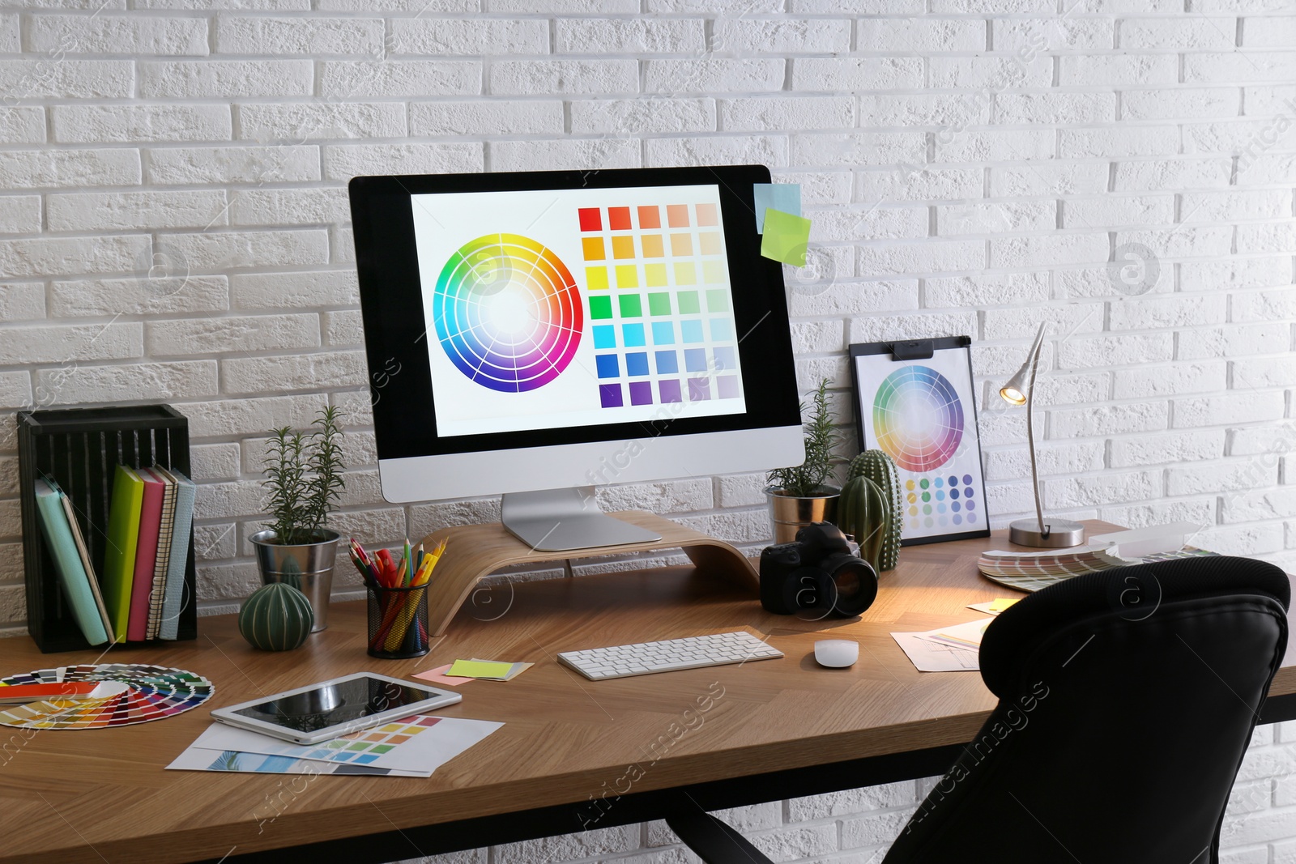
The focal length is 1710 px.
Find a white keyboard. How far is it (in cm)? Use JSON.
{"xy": [667, 654], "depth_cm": 205.3}
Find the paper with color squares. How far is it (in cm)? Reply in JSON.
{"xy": [343, 751], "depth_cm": 177.7}
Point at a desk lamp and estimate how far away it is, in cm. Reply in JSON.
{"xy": [1038, 525], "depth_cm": 258.8}
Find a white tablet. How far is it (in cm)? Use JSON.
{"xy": [336, 706], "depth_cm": 187.7}
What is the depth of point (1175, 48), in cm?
276.9
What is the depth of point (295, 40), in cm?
230.2
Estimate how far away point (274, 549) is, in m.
2.15
